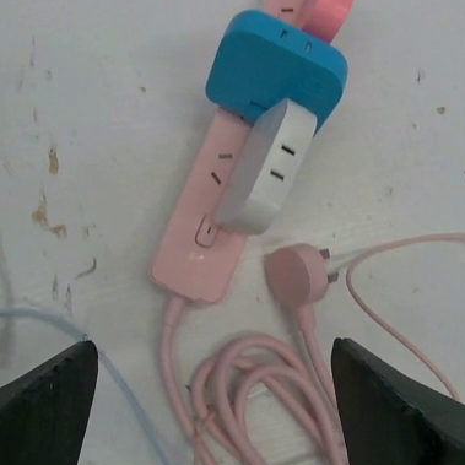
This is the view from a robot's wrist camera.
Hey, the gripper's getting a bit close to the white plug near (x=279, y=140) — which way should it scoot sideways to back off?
Left.
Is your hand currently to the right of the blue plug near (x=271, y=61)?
No.
